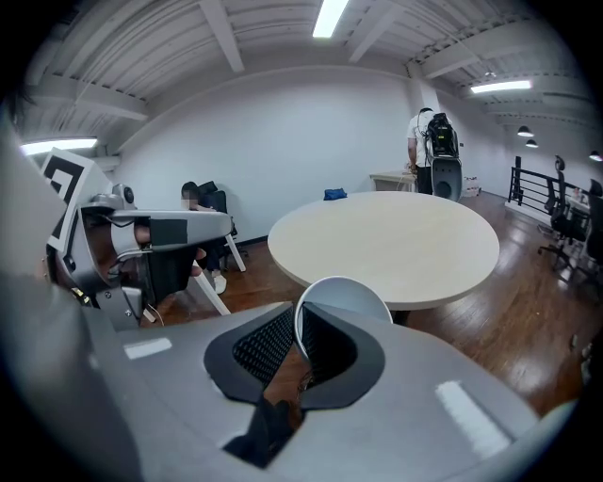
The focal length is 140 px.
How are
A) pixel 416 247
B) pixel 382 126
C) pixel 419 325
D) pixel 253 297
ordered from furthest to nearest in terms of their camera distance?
1. pixel 382 126
2. pixel 253 297
3. pixel 419 325
4. pixel 416 247

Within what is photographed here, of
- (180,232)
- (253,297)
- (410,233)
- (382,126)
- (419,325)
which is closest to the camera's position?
(180,232)

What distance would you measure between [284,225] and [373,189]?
200.7 centimetres

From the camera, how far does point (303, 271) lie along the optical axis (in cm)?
33.9

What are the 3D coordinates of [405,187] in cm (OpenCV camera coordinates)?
(173.4, -82.9, 200.7)

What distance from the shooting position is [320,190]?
2030 millimetres

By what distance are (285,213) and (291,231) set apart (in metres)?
1.59

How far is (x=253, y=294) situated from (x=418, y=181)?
202.7cm

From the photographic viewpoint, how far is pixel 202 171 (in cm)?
167.5

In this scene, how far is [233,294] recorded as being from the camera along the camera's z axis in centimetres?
129.6

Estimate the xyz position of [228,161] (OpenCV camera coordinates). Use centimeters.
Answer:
(-101.4, -103.9, 168.5)

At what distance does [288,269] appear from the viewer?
0.36m

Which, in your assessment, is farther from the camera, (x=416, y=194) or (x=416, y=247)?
(x=416, y=194)

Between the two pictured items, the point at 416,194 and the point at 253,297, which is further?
the point at 253,297

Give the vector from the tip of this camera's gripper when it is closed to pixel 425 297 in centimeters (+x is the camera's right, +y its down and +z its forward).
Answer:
(22.5, 5.3, 8.7)

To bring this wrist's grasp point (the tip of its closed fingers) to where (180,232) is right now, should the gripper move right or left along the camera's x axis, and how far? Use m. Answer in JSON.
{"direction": "left", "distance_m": 0.090}

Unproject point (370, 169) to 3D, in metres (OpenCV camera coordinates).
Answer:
(1.059, -1.042, 1.956)

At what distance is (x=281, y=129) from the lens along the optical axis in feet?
5.25

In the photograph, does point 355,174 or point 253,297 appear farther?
point 355,174

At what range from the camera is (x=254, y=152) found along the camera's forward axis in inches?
66.37

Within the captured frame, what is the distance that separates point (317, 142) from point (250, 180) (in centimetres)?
107.3

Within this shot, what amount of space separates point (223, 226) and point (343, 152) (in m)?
2.17

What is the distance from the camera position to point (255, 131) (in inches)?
61.59

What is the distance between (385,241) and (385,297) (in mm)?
201

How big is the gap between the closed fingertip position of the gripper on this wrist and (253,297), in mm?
1303

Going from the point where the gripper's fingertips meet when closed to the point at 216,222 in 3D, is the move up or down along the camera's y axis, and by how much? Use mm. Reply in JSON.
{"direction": "up", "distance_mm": 66}

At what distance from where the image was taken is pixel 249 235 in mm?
2201
